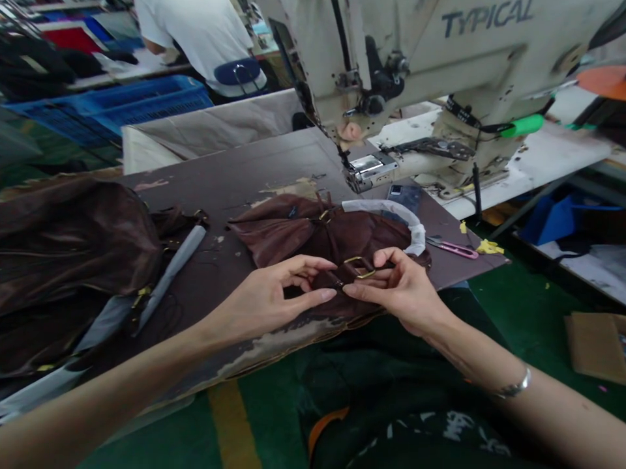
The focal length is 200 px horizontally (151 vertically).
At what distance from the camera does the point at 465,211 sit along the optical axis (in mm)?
405

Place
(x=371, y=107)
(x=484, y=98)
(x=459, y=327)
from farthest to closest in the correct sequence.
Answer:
1. (x=484, y=98)
2. (x=371, y=107)
3. (x=459, y=327)

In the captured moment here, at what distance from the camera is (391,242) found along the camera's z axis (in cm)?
35.2

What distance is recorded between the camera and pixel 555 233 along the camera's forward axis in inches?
26.30

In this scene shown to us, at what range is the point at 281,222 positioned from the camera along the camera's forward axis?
1.333 feet

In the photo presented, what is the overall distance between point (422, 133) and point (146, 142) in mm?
1173

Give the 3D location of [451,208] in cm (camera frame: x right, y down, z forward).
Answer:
(31.9, -8.2, 41.3)

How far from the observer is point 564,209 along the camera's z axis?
58.9cm

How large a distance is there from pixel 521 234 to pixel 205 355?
122.2cm

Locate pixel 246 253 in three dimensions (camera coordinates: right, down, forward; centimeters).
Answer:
(-13.4, 5.5, 48.9)

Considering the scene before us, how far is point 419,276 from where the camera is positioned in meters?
0.197

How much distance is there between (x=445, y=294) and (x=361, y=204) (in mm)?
384

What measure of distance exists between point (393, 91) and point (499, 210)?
1174 mm

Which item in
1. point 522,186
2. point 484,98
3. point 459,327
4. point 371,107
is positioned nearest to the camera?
point 459,327

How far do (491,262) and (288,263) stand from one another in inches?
13.70

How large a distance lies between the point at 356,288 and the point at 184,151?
53.32 inches

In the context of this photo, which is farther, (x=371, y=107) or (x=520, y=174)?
(x=520, y=174)

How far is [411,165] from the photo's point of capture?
358mm

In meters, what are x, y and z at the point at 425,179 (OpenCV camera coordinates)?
(0.287, -0.193, 0.477)

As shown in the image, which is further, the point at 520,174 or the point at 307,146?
the point at 307,146

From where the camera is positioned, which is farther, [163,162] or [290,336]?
[163,162]

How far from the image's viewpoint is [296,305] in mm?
209

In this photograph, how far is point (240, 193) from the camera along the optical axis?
61.8 cm
